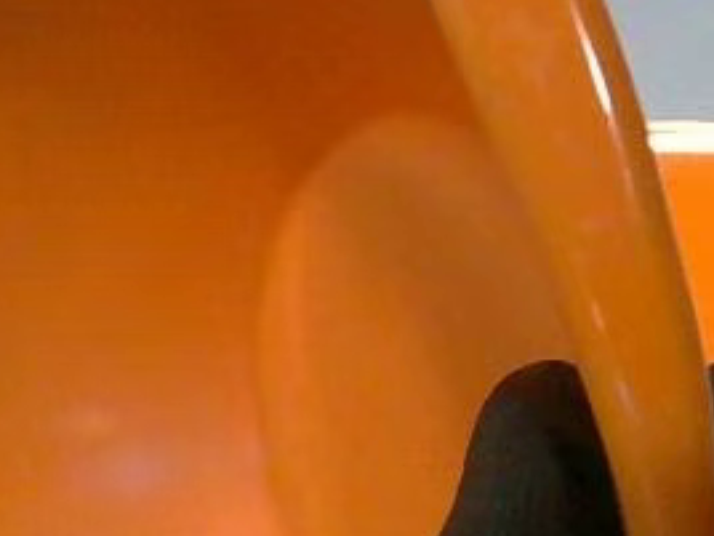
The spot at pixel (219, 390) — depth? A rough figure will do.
about 196 mm
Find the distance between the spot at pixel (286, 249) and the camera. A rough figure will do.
about 183 mm
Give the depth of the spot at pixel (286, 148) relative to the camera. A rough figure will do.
about 175 mm
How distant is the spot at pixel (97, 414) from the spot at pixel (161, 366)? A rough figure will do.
about 15 mm
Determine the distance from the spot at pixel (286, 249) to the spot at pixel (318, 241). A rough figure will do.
about 10 mm
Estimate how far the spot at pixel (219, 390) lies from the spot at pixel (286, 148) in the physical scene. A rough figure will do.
about 47 mm
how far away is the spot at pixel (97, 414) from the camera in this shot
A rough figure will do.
about 201 mm
